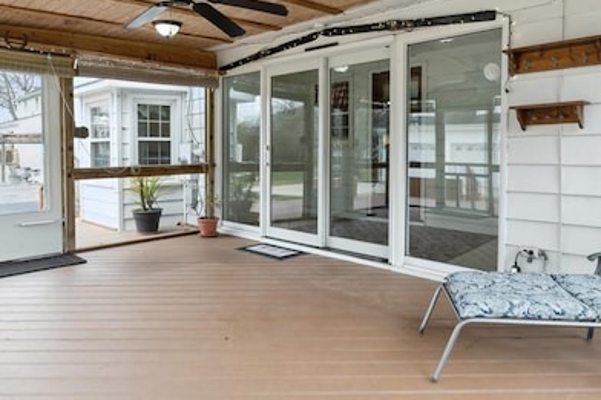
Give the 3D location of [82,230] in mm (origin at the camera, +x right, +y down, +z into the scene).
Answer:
(-3140, 423, 7100)

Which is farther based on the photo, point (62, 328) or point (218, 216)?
point (218, 216)

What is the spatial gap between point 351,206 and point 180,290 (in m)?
2.01

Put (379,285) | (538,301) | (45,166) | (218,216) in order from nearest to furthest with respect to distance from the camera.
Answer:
(538,301)
(379,285)
(45,166)
(218,216)

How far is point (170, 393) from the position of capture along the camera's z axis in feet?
7.89

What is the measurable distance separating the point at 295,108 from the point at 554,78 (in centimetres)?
293

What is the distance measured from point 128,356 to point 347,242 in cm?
283

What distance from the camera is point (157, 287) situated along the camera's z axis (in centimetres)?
414

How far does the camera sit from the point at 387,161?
4.68 meters

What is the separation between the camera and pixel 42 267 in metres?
4.81

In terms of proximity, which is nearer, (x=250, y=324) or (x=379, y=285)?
(x=250, y=324)

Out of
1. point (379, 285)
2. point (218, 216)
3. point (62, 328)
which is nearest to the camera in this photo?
point (62, 328)

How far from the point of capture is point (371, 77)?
473 centimetres

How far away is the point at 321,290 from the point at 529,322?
189 cm

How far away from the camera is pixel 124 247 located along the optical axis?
573 cm

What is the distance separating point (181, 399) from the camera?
7.69 ft

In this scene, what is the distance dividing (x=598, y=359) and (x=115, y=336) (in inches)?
112

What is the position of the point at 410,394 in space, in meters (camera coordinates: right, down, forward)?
(0.52, 0.92, 2.34)

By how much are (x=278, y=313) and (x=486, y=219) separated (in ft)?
6.15

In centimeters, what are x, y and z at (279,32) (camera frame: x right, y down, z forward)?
(-24, -196, 548)

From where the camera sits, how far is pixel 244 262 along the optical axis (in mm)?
4955

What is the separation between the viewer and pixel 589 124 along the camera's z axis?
127 inches

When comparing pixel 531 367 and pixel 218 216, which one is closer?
pixel 531 367
